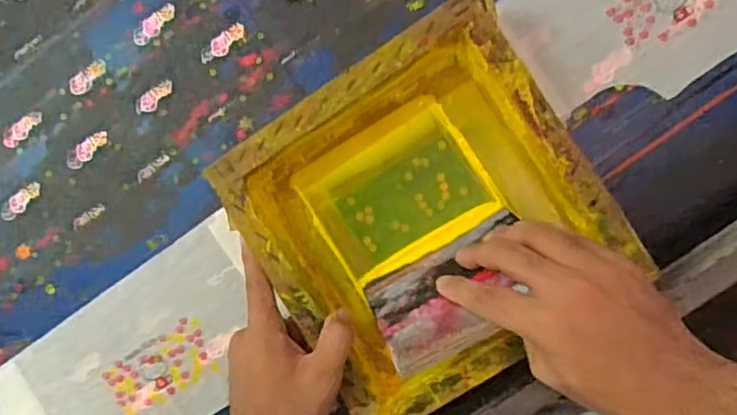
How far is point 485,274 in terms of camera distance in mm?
410

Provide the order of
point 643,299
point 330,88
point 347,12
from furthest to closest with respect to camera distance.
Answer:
point 347,12
point 330,88
point 643,299

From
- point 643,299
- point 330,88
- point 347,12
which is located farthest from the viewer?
point 347,12

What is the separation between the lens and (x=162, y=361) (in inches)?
19.73

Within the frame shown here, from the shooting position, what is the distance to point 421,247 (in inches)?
18.80

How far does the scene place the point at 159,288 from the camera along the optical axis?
0.505m

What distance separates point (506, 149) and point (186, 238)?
10.74 inches

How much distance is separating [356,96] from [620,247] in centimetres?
21.5

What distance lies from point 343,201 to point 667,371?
0.256m

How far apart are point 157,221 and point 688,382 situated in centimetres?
40.3

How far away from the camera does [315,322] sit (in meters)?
0.447

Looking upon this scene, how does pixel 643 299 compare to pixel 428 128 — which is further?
pixel 428 128

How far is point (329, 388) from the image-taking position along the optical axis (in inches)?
16.57

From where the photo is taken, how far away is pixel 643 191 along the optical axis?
48.1 centimetres

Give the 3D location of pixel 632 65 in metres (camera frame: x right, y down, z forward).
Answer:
(0.202, -0.108, 0.478)

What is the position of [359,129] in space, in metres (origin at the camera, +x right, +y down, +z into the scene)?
(-0.008, -0.063, 0.492)

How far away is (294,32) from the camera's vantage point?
0.499 m

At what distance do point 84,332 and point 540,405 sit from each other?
39.0 centimetres

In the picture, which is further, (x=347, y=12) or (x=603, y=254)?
(x=347, y=12)

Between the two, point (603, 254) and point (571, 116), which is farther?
point (571, 116)

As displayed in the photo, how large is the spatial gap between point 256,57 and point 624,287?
32.9cm

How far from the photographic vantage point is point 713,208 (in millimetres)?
476

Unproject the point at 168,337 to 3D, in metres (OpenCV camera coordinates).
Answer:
(-0.169, 0.109, 0.502)
